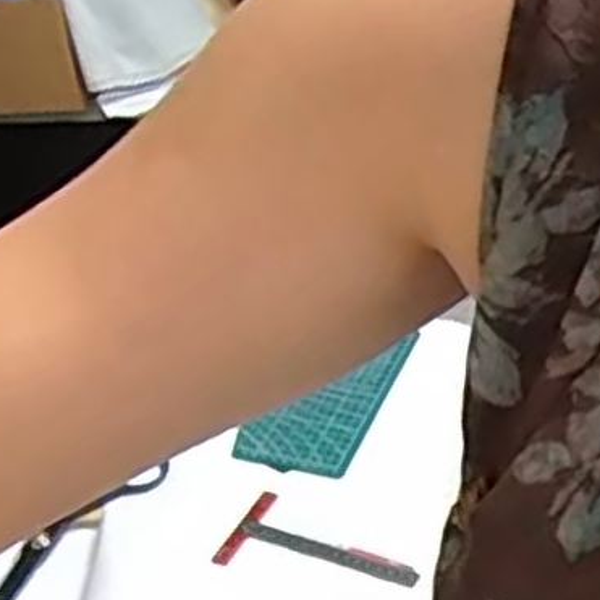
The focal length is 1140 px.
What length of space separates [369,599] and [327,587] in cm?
3.5

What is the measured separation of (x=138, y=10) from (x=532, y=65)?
149.8 cm

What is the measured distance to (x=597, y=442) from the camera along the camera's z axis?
0.802 feet

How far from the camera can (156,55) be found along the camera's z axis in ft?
5.08

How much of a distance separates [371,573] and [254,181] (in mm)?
692

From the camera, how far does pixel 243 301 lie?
0.980 feet

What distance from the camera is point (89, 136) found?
1.59 metres

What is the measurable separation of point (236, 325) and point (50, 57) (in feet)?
4.19

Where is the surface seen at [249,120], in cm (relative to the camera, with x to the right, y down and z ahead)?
(-1.2, -4.4, 28.2)

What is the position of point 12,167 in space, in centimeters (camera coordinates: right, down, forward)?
(-38.2, -18.0, 160.0)

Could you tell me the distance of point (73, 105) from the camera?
154.9cm

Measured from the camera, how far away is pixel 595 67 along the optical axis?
0.24m

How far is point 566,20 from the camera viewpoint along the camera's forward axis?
0.24 m

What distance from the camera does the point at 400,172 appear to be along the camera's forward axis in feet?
0.88

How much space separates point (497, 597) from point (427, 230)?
0.09m

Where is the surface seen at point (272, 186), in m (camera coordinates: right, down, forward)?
(-0.006, -0.028, 0.280)

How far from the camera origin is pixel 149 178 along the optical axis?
0.30m
